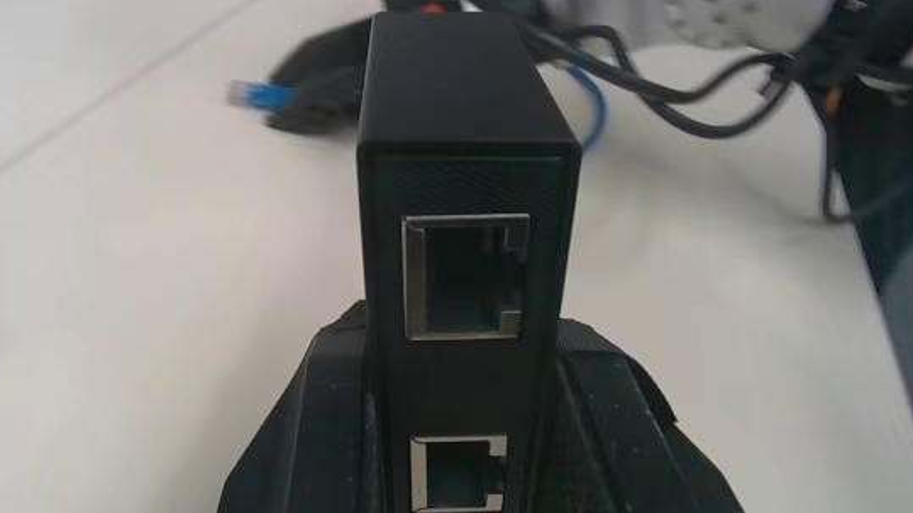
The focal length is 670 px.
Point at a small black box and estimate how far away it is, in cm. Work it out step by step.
Position in the image: (470, 151)
Edges: (366, 279), (563, 279)
Size in the image = 563 - 366 = 197 px
Actual size ≈ 2.0 cm
Distance from the camera = focal length * actual size / size in the image = 670 * 2.0 / 197 = 6.8 cm
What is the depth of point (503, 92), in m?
0.075
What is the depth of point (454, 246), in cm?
6.8
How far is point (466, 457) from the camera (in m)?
0.079
